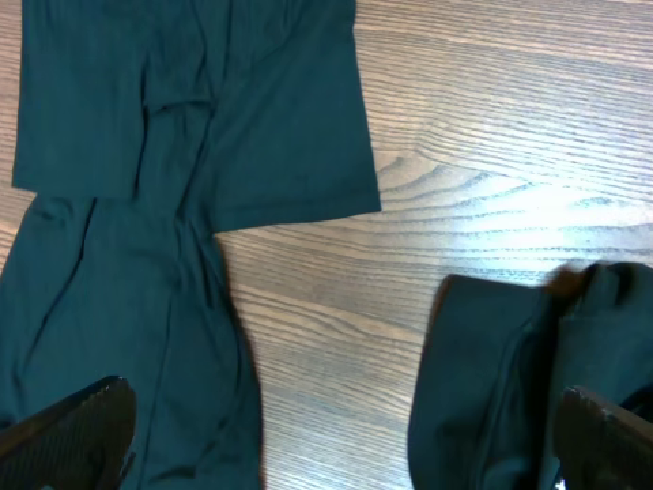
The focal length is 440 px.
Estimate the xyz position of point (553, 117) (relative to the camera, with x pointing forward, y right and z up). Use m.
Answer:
(0.304, 0.160, 0.090)

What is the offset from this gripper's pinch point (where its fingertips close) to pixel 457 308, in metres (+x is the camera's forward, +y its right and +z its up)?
(0.220, 0.091, -0.012)

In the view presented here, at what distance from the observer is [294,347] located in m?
0.34

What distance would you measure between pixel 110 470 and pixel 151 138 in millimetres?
293

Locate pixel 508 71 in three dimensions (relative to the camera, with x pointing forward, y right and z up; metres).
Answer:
(0.310, 0.130, 0.124)

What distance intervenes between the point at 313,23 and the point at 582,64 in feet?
0.64

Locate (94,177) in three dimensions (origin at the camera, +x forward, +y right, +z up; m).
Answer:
(0.352, -0.180, 0.052)

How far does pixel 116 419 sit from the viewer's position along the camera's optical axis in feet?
0.30

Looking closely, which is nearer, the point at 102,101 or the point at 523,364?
the point at 523,364

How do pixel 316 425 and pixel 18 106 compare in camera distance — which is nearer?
pixel 316 425

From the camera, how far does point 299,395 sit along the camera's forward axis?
0.34m

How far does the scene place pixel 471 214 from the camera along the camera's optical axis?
31.6cm

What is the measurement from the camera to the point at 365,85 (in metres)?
0.33

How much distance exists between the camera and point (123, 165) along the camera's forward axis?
342 mm

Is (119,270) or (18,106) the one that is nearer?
(119,270)

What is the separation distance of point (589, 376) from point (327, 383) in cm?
18.1

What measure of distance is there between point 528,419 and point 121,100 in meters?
0.37

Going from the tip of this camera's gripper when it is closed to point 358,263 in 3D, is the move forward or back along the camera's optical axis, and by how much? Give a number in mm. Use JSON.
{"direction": "forward", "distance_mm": 238}

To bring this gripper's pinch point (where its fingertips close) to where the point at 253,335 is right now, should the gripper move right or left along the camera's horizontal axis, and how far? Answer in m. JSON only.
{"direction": "left", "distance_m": 0.060}

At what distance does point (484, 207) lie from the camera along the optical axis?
12.35 inches

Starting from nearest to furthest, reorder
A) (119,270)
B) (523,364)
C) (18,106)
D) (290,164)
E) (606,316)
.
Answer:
(606,316) < (523,364) < (290,164) < (119,270) < (18,106)

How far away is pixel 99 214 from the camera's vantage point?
36.0 centimetres

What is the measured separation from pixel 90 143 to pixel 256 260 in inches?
6.28

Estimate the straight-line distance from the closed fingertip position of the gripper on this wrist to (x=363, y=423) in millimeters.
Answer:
260

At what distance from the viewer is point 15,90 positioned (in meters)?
0.39

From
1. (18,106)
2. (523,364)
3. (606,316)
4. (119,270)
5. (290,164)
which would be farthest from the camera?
(18,106)

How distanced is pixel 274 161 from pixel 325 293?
0.355 feet
